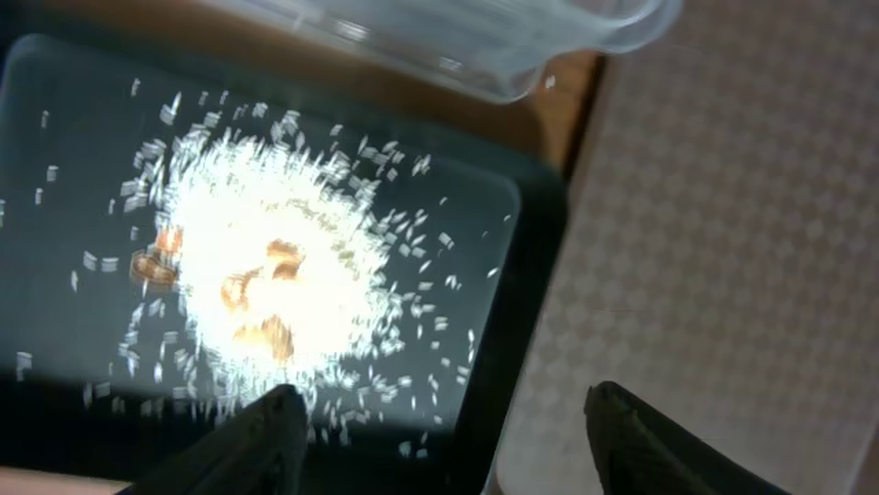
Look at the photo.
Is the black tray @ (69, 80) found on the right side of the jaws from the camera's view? no
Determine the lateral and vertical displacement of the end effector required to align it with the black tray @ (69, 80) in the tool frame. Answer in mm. left: 167, then up: 53
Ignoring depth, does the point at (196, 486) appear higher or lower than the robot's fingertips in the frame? lower
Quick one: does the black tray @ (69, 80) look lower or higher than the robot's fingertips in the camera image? higher
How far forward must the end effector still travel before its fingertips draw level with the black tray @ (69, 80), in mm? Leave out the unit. 140
